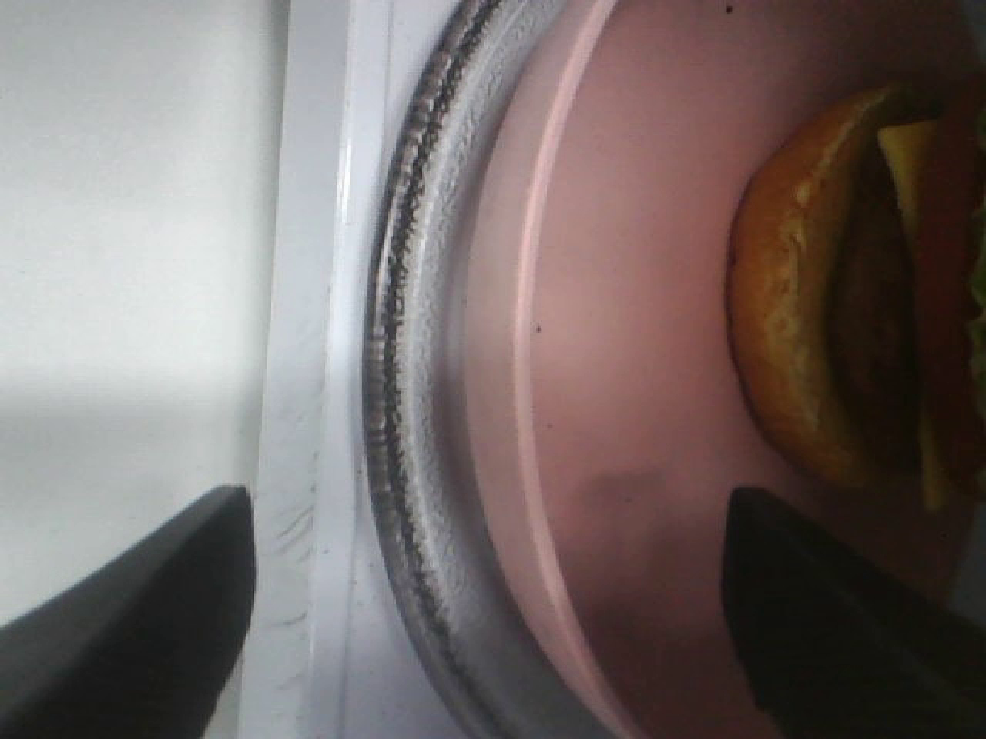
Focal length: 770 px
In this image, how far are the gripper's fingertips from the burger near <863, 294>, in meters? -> 0.12 m
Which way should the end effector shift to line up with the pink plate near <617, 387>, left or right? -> right
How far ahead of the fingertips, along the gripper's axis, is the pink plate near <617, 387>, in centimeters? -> 6 cm
